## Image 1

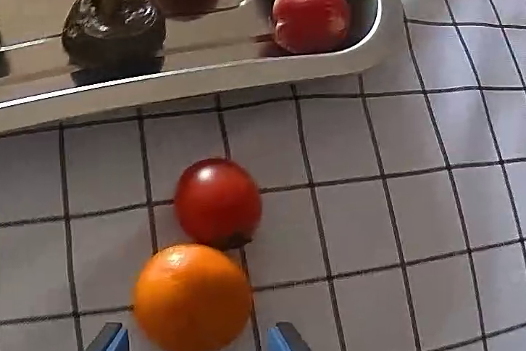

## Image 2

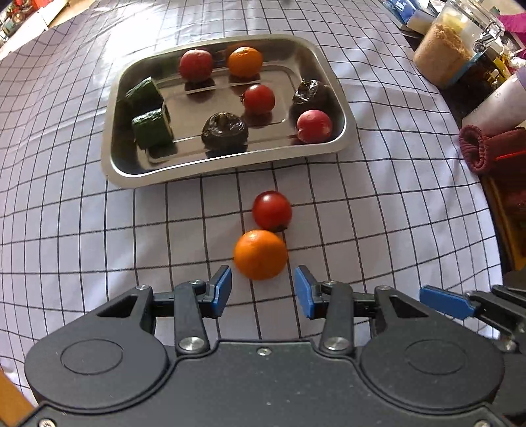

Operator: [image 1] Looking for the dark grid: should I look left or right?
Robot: right
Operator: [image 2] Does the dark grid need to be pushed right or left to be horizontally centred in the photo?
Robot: left
